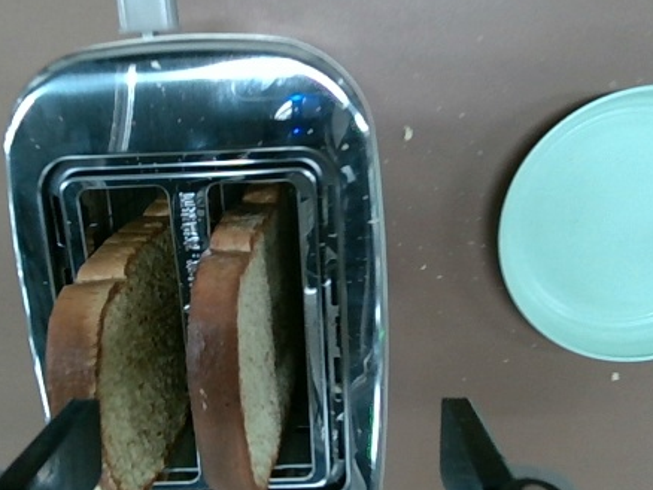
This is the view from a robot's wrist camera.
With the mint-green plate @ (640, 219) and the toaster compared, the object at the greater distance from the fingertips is the mint-green plate.
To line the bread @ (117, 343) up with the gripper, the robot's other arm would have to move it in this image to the right.
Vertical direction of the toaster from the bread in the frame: up
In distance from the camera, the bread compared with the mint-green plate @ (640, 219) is closer.
